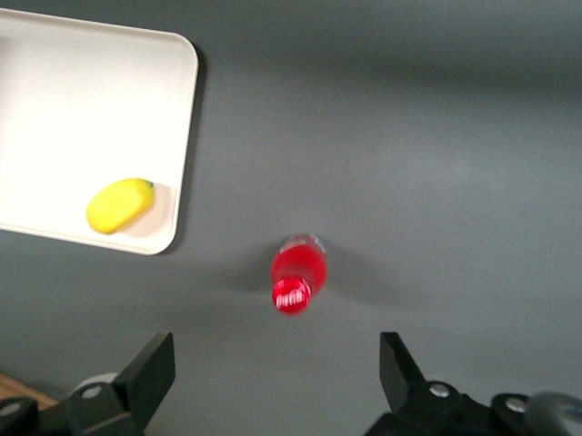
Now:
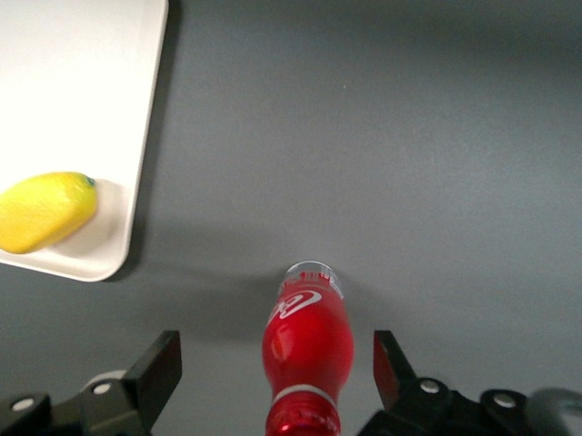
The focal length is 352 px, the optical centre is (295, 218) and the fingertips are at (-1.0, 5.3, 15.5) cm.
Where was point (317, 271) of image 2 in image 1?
[306, 234]
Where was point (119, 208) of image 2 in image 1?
[169, 202]
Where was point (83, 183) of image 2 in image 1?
[147, 185]
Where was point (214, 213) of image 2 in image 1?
[234, 203]
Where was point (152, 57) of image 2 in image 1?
[188, 98]
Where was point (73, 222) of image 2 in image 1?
[140, 211]
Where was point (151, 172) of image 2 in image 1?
[190, 176]
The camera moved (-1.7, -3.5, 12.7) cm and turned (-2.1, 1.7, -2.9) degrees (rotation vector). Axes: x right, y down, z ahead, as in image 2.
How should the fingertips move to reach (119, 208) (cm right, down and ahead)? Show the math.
Same point in image 1: (169, 202)
Lens distortion: small
Corrected for the turn = (169, 202) rotated by (2.1, -1.7, 2.9) degrees = (158, 182)
Parallax in x = 158 − 119 = 39 px
Pixels from centre = 158 − 295 = -137 px
Depth = (focal length × move right − pixels from centre × move ahead) ÷ parallax = (352 × (-1.7) − (-137) × 12.7) ÷ 39 = (-598.4 − (-1739.9)) ÷ 39 = 1141.5 ÷ 39 = 29.3 cm
Right of the camera = (x − centre x) × depth ÷ focal length = (119 − 295) × 29.3 ÷ 352 = -14.7 cm
Down from the camera = (y − centre y) × depth ÷ focal length = (208 − 218) × 29.3 ÷ 352 = -0.8 cm
Offset = (right, down, depth) − fingertips = (-14.7, -0.8, 29.3) − (-1.0, 5.3, 15.5) = (-13.7, -6.1, 13.8) cm
If I closed now, would that point be between the fingertips? no
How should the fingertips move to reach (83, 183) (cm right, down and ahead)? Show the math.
Same point in image 1: (147, 185)
Lens distortion: small
Corrected for the turn = (147, 185) rotated by (2.1, -1.7, 2.9) degrees = (136, 164)
Parallax in x = 136 − 83 = 53 px
Pixels from centre = 136 − 295 = -159 px
Depth = (focal length × move right − pixels from centre × move ahead) ÷ parallax = (352 × (-1.7) − (-159) × 12.7) ÷ 53 = (-598.4 − (-2019.3)) ÷ 53 = 1420.9 ÷ 53 = 26.8 cm
Right of the camera ≈ -16.4 cm
Down from the camera ≈ -2.7 cm
Offset = (right, down, depth) − fingertips = (-16.4, -2.7, 26.8) − (-1.0, 5.3, 15.5) = (-15.4, -8.0, 11.3) cm
If I closed now, would that point be between the fingertips? no
